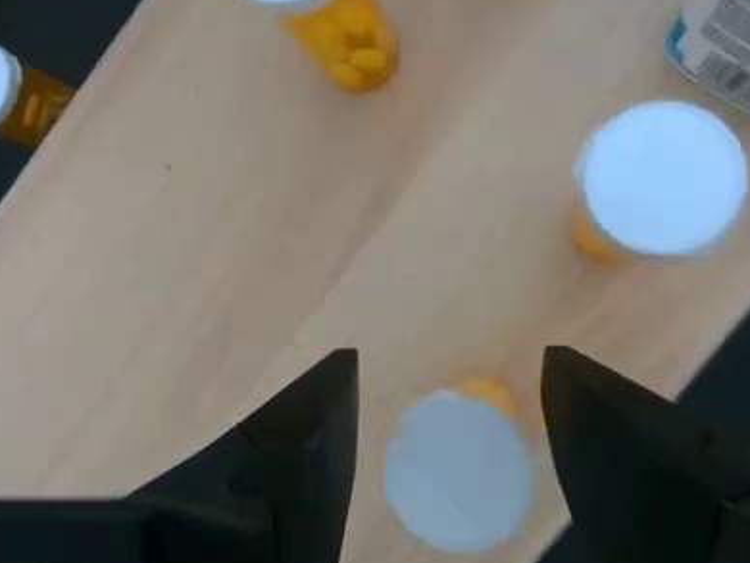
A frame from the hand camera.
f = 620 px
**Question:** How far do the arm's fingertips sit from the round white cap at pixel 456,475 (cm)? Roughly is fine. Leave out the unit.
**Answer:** 2

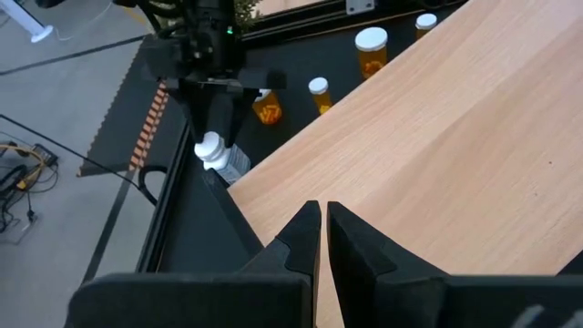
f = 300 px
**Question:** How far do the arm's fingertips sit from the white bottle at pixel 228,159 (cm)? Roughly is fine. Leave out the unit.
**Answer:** 30

